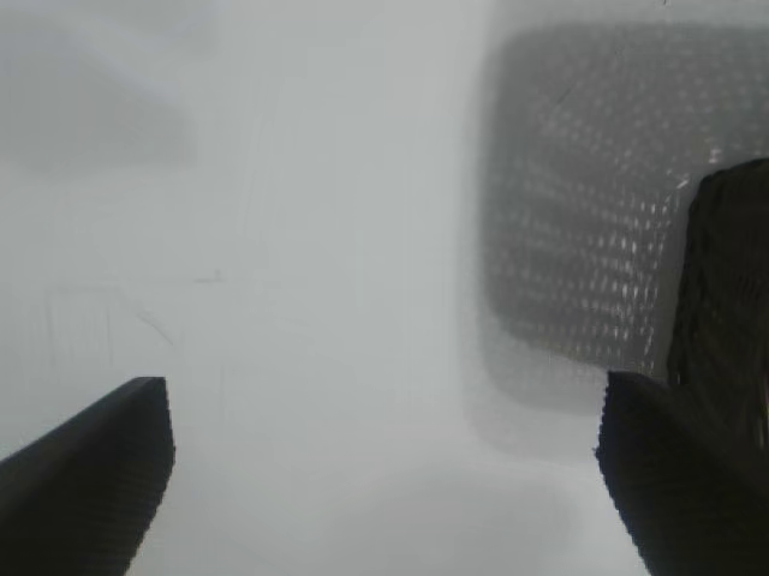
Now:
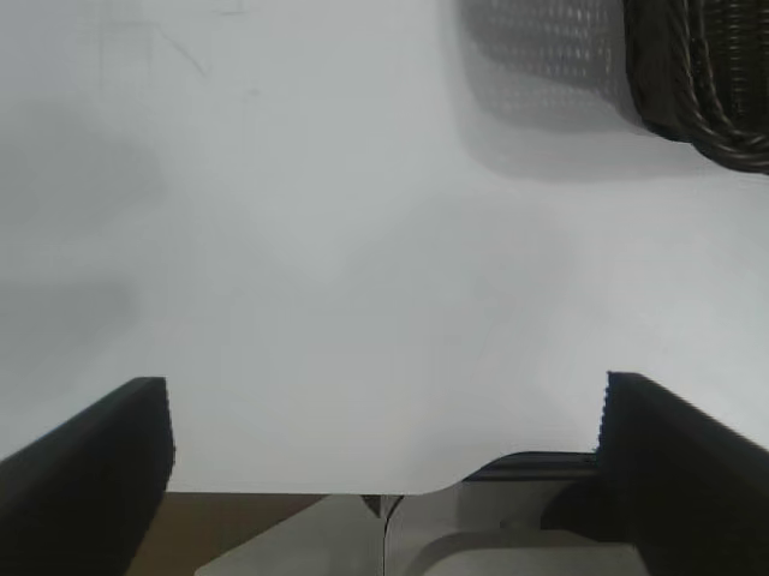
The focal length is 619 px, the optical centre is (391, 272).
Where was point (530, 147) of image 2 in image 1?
[543, 429]
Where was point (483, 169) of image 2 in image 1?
[487, 451]
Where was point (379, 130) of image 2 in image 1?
[376, 409]
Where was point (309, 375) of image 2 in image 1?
out of view
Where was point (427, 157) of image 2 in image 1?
[426, 438]
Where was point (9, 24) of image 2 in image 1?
out of view
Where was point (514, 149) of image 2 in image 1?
[525, 431]
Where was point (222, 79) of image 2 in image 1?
[198, 354]
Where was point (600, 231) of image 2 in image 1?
[603, 513]
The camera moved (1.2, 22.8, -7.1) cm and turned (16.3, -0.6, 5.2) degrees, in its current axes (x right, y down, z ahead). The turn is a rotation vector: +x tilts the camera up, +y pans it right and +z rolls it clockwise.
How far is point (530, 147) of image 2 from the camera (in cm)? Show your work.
In image 1: (543, 429)
Lens distortion: small
With the camera's turn undone = (543, 429) rotated by (-16.3, 0.6, -5.2) degrees = (593, 620)
Parallax in y = 620 - 147 = 473 px
Pixels from centre = 620 - 272 = 348 px
Depth = (focal length * move down - pixels from centre * move ahead) / parallax = (619 * 22.8 - 348 * (-7.1)) / 473 = (14113.2 - (-2470.8)) / 473 = 16584 / 473 = 35.1 cm
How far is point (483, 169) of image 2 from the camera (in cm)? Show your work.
In image 1: (487, 451)
Lens distortion: small
With the camera's turn undone = (487, 451) rotated by (-16.3, 0.6, -5.2) degrees = (534, 654)
Parallax in y = 654 - 169 = 485 px
Pixels from centre = 654 - 272 = 382 px
Depth = (focal length * move down - pixels from centre * move ahead) / parallax = (619 * 22.8 - 382 * (-7.1)) / 485 = (14113.2 - (-2712.2)) / 485 = 16825.4 / 485 = 34.7 cm
